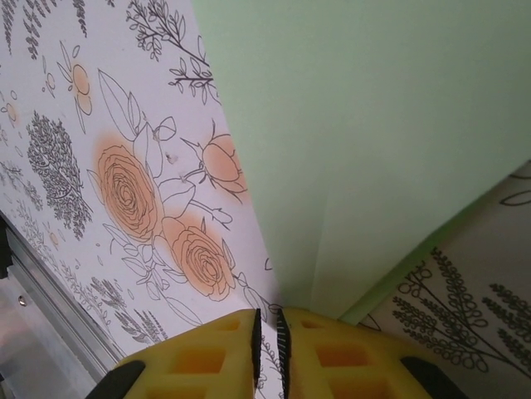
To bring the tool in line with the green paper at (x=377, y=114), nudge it right.
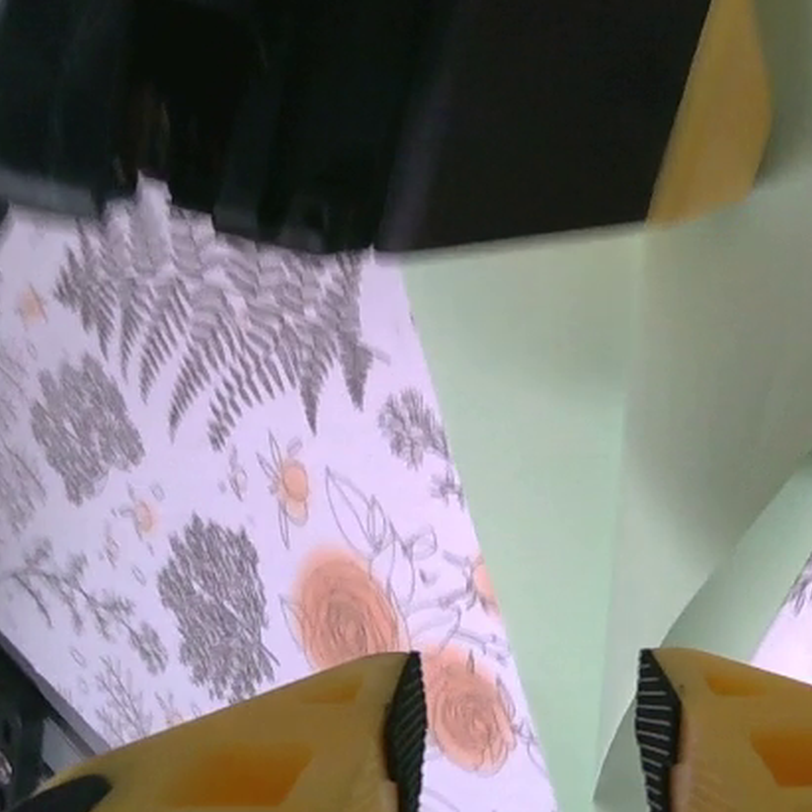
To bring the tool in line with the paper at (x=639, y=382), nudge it right.
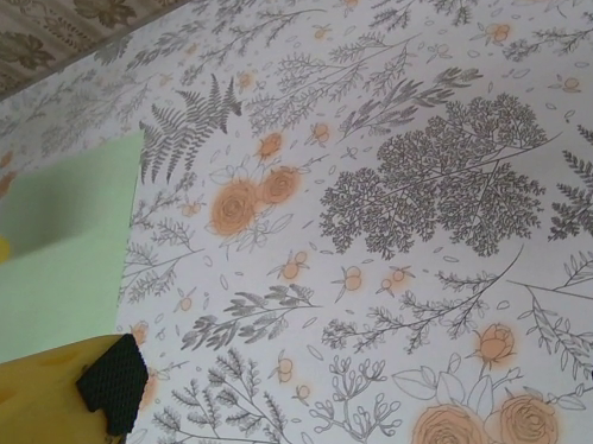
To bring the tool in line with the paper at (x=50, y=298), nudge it left.
